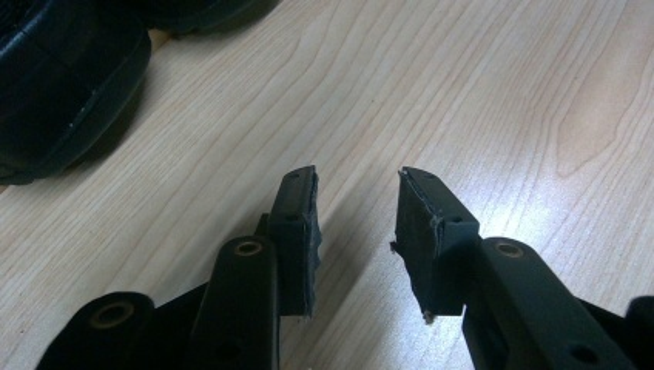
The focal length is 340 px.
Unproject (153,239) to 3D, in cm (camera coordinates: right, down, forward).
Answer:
(-6.7, 2.1, 12.9)

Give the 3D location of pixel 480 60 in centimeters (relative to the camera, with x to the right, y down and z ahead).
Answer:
(7.2, -5.9, 15.7)

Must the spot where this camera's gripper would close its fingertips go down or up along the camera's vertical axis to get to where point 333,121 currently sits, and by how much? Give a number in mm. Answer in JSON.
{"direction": "up", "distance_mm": 35}

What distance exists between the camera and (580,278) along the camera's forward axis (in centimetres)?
12.9

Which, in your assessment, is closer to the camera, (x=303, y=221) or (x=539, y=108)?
(x=303, y=221)

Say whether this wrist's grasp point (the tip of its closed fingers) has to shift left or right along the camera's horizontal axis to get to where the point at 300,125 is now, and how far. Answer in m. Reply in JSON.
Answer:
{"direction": "left", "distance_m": 0.021}

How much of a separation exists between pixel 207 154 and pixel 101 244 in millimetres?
53

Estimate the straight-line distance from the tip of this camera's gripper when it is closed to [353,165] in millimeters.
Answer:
31

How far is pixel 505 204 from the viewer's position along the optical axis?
0.449 ft

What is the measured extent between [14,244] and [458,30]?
21.1 cm

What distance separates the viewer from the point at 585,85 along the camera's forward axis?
154 mm

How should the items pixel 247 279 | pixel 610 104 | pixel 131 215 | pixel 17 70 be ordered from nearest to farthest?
1. pixel 247 279
2. pixel 17 70
3. pixel 131 215
4. pixel 610 104

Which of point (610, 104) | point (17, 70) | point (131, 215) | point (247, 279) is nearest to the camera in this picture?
point (247, 279)

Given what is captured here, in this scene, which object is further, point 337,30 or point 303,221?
point 337,30

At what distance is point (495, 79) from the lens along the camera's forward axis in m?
0.154

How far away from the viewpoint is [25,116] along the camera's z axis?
0.098 m

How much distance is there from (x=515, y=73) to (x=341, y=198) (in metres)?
0.102

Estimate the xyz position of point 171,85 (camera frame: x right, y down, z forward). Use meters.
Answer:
(-0.069, -0.044, 0.148)

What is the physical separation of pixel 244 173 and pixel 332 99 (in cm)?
5.0

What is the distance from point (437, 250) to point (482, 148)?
0.087 meters

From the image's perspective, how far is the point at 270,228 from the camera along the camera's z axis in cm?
7.3

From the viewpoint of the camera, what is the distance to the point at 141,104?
5.72 inches

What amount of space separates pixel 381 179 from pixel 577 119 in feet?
0.310

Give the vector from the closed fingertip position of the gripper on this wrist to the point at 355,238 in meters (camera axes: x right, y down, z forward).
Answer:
(0.002, 0.013, 0.018)

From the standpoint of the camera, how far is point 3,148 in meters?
0.101

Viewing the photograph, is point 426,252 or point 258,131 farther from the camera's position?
point 258,131

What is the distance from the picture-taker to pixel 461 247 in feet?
0.240
